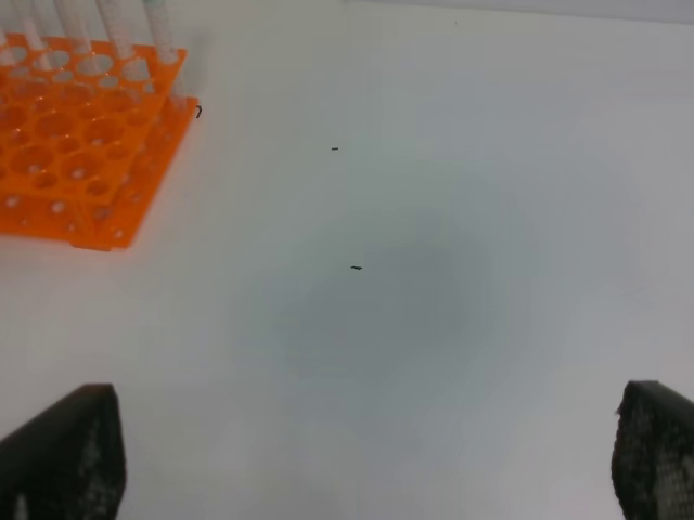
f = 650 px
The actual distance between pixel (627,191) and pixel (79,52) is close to 45 centimeters.
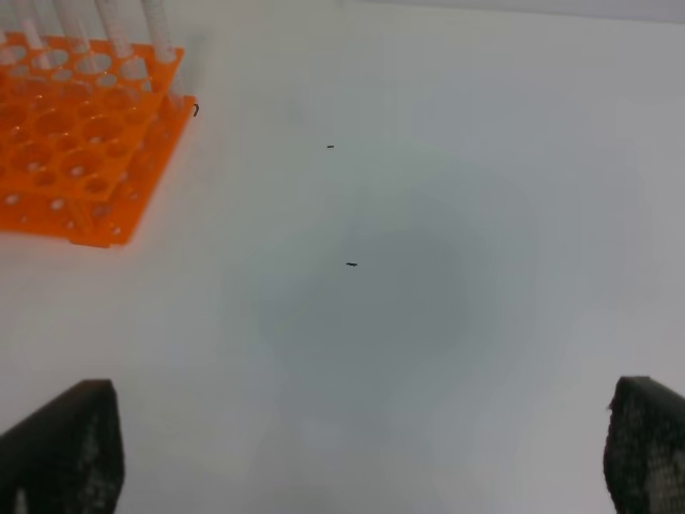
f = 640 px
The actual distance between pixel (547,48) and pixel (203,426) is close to 48 centimeters.
